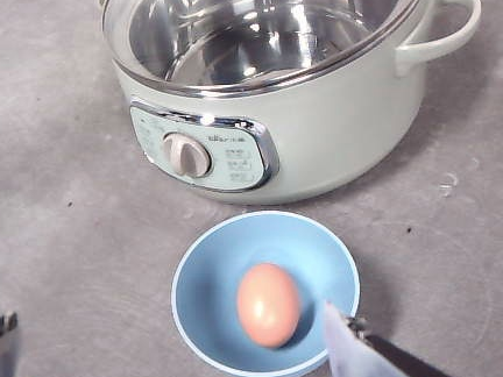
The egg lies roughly 226 mm from the fingertips.
